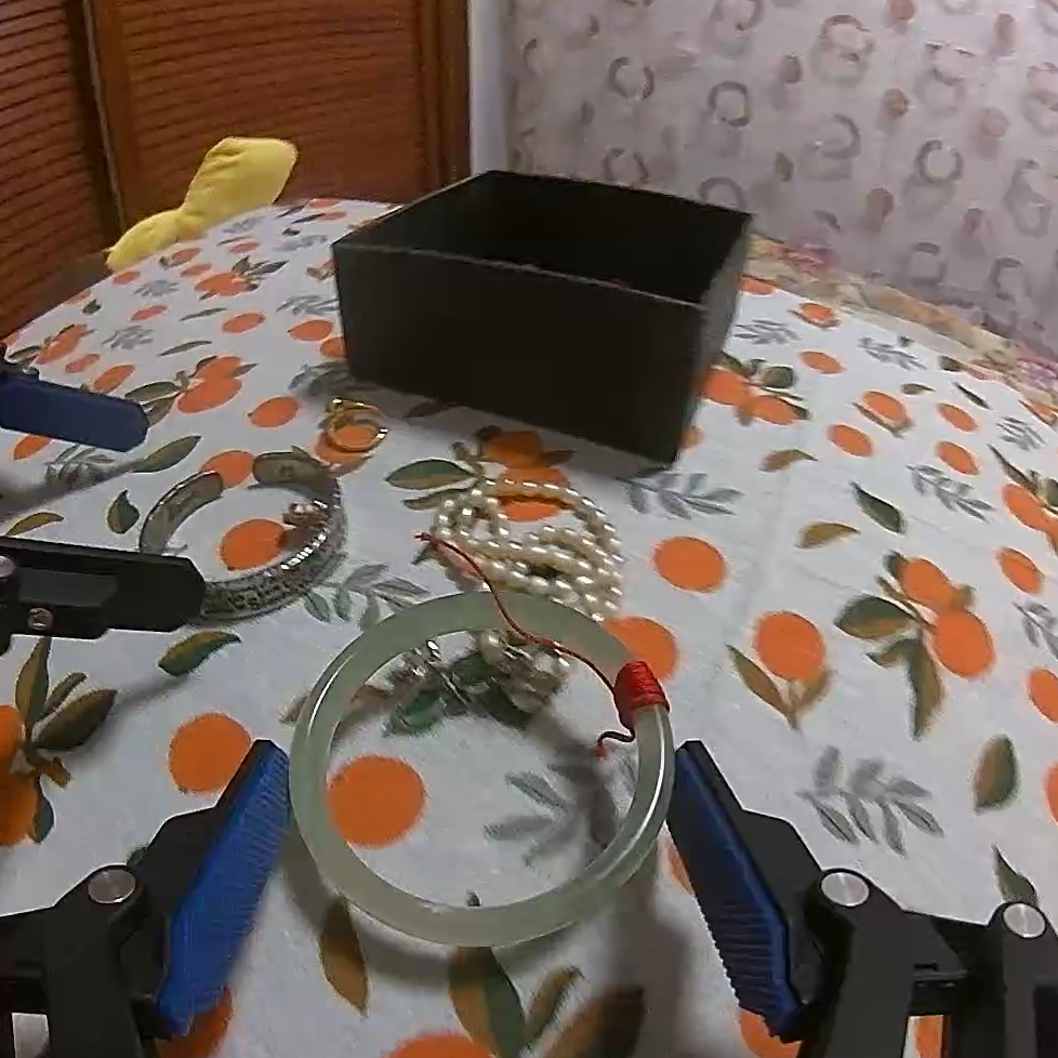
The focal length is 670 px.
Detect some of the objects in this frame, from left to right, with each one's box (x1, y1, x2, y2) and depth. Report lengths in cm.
- yellow plush toy: [106, 137, 296, 272]; 53.9 cm
- gold ring: [320, 397, 389, 457]; 23.1 cm
- black open box: [333, 171, 750, 463]; 18.0 cm
- white pearl bracelet: [432, 478, 624, 622]; 17.3 cm

